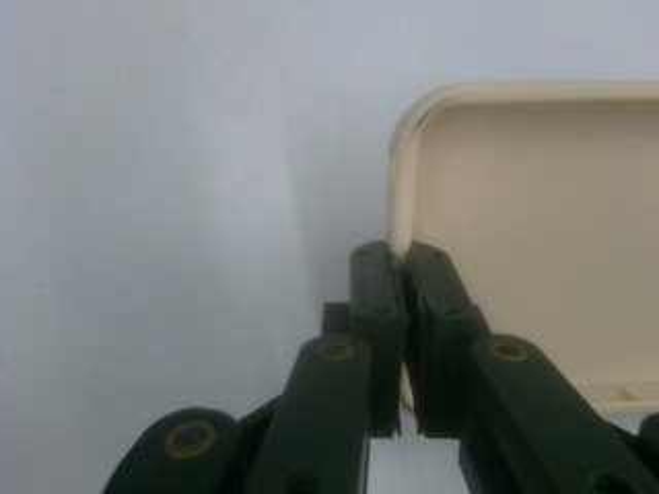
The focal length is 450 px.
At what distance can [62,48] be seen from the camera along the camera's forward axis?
159 millimetres

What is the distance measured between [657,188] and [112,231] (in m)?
0.153

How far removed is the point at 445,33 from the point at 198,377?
154 mm

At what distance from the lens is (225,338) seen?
15.0cm

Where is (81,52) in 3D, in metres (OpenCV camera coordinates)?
(-0.086, -0.068, 0.159)

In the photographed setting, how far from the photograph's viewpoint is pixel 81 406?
0.476ft

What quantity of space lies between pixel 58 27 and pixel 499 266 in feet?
0.546

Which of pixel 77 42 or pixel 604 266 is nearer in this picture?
pixel 604 266

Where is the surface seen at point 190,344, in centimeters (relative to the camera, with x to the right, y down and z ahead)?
(-4.5, 3.2, 15.0)

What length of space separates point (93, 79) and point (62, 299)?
76 mm

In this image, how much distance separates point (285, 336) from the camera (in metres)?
0.152

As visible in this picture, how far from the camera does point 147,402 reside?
0.481 feet

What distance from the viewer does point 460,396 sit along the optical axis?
71 mm

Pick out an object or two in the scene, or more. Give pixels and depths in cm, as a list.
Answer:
- lid (629, 225): 8.9 cm

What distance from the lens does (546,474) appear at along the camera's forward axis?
0.151ft

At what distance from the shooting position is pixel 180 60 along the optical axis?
0.529 feet

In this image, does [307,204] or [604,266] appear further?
[307,204]
